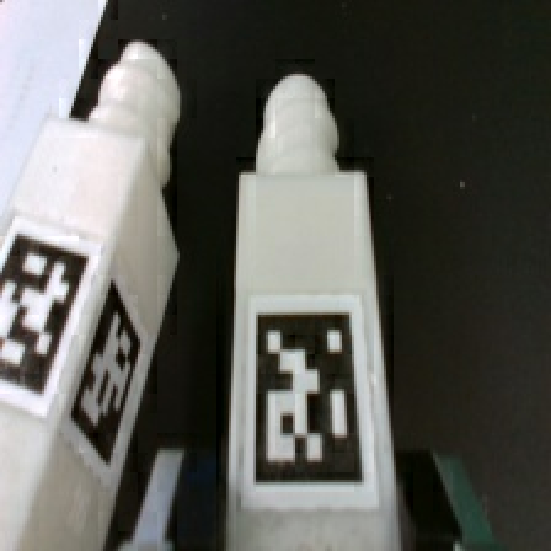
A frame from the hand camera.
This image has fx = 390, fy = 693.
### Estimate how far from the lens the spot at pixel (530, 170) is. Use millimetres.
129

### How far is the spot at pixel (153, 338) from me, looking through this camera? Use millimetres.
109

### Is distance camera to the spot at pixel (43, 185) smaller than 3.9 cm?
No.

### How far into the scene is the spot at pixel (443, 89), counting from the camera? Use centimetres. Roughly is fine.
14

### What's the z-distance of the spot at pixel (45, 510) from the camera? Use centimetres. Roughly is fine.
7

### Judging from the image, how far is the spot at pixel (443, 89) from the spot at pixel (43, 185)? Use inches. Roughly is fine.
5

